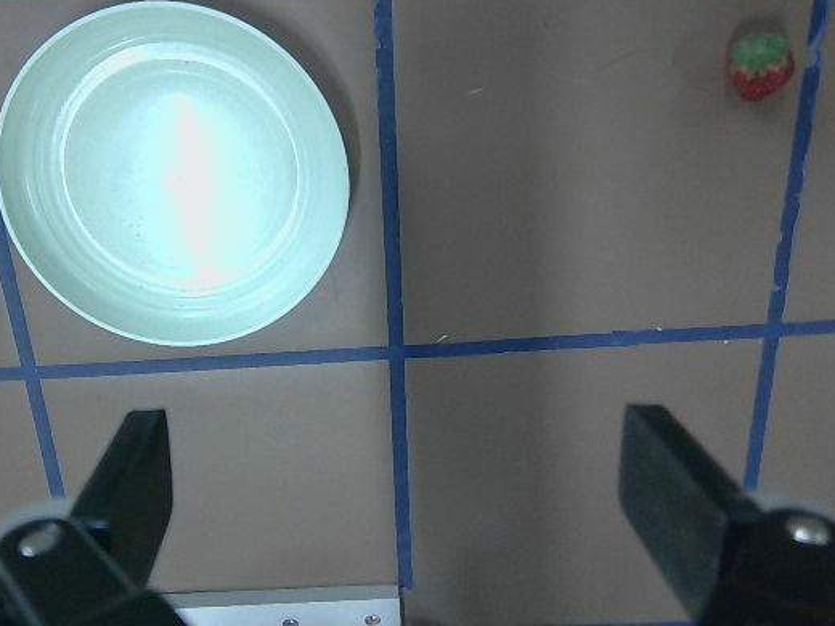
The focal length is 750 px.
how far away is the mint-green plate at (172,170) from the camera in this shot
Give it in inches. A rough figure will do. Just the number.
17
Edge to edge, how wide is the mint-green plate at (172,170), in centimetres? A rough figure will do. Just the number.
20
